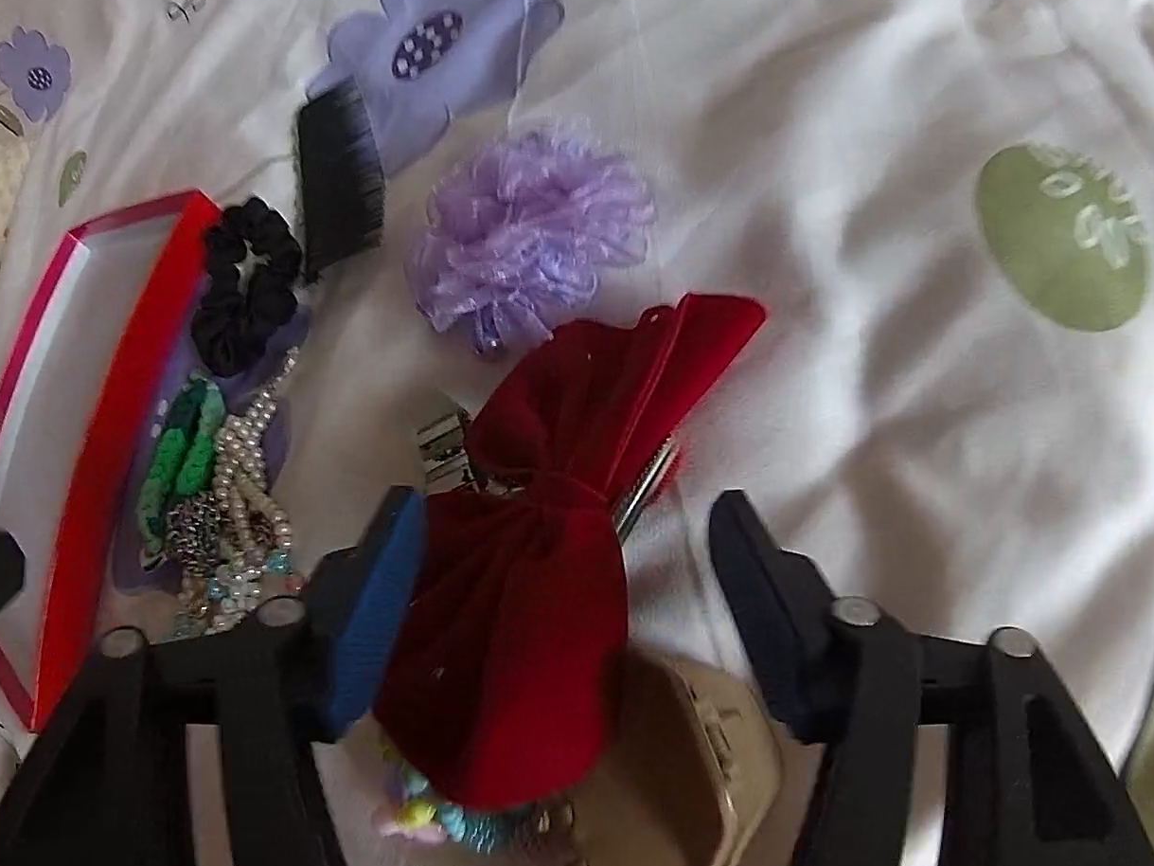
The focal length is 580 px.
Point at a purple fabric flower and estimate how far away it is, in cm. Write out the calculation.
Location: (532, 239)
Endpoints: (426, 316), (625, 157)
Span in pixels = √((625 − 426)² + (316 − 157)²) = 255 px
True span ≈ 7.4 cm
Depth = focal length × true span ÷ span in pixels = 580 × 7.4 ÷ 255 = 16.8 cm
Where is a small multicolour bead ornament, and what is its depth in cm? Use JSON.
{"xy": [447, 821], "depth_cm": 10.2}
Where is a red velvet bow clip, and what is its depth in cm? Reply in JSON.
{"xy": [551, 551], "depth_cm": 10.3}
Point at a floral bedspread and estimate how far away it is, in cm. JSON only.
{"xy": [882, 78], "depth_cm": 16.2}
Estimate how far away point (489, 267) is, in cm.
15.7
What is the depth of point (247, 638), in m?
0.067
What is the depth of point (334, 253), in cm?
23.3
